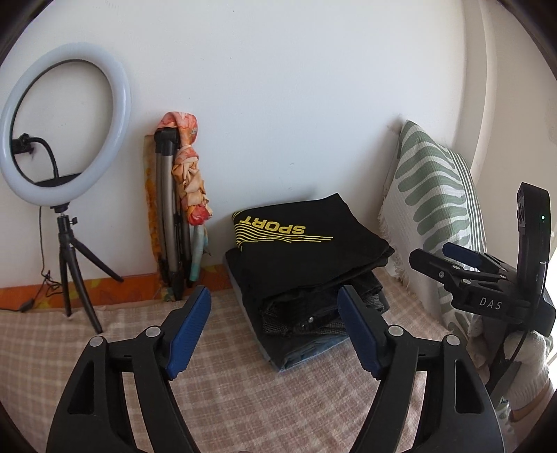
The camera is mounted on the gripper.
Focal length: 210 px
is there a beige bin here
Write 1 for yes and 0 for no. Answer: 0
Where in the image can you see the checked bed cover? Not visible? Then just say "N/A". Answer: (226, 390)
How much distance separates the camera from the point at (405, 72)? A rough figure will do. Spell it out. Answer: Thirty-nine centimetres.
Tell me the distance from the viewpoint to the point at (342, 144). A rough figure will do. Spell it out. Answer: Forty-five centimetres.
